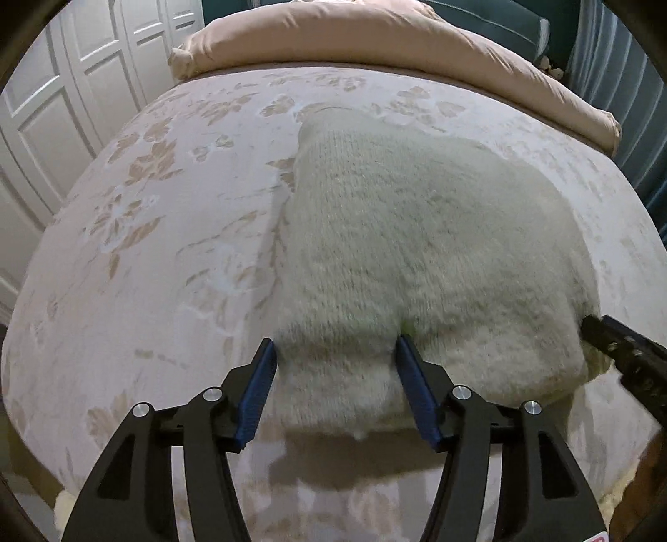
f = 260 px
Q: Of the surface at <368, 159> and the surface at <163, 134>, is the latter farther from the camera? Format: JSON
A: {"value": true}
Q: Report the point-to-point distance between the surface at <257, 365> and the surface at <368, 159>. Report lengths in centimeters. Format: JSON
A: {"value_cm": 12.1}
Q: which one closer to camera, the surface at <133, 363> or the surface at <472, 322>? Format: JSON
A: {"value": "surface at <472, 322>"}
Q: Give me the depth of the surface at <383, 297>. Report lengths in centimeters. Format: JSON
A: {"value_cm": 10.3}
Q: Depth estimate for the surface at <257, 365>, please. Report lengths in centimeters. Format: JSON
A: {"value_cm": 9.1}
Q: At what distance from the camera does the surface at <528, 335> appear? Report lengths in centimeters. Format: JSON
A: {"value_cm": 10.5}
